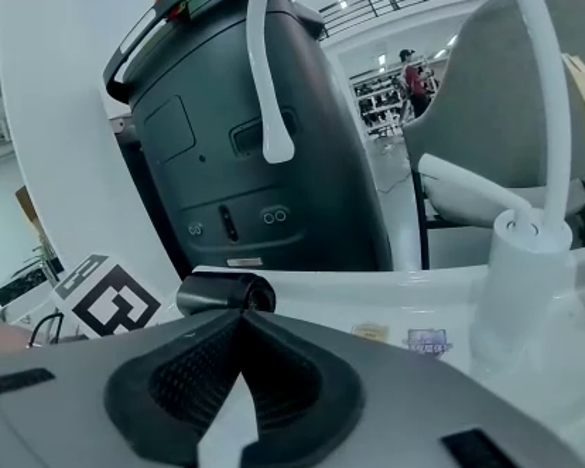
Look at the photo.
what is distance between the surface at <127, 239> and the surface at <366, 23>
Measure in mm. 6183 millimetres.
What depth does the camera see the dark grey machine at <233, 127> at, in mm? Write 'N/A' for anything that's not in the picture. 357 millimetres.
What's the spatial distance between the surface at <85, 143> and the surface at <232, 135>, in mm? 366 millimetres.
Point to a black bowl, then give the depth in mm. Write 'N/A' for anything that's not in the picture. N/A
